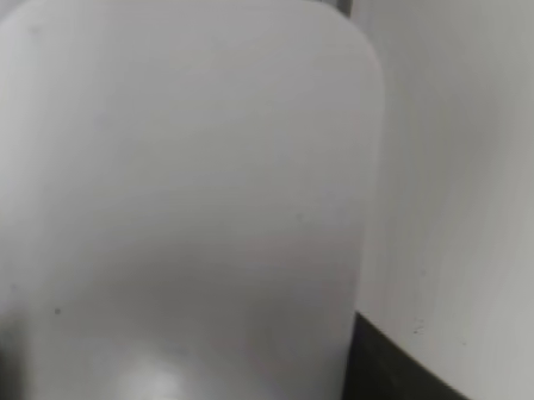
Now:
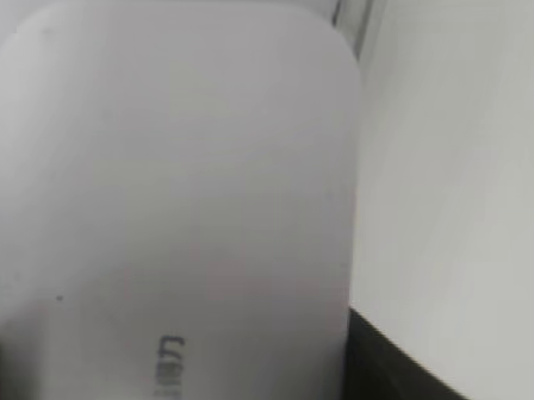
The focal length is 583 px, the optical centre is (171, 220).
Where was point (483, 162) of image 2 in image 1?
out of view
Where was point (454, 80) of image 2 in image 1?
out of view
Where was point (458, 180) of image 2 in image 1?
out of view
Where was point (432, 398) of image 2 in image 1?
on the gripper
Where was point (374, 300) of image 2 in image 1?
out of view
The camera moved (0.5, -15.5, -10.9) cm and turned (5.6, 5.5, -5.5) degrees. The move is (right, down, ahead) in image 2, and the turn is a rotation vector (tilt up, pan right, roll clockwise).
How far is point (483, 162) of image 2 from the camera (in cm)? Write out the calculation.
In image 1: out of view, so can't triangulate
Estimated depth ≈ 25.0 cm
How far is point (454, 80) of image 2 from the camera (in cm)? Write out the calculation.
In image 1: out of view, so can't triangulate
Estimated depth ≈ 24.3 cm
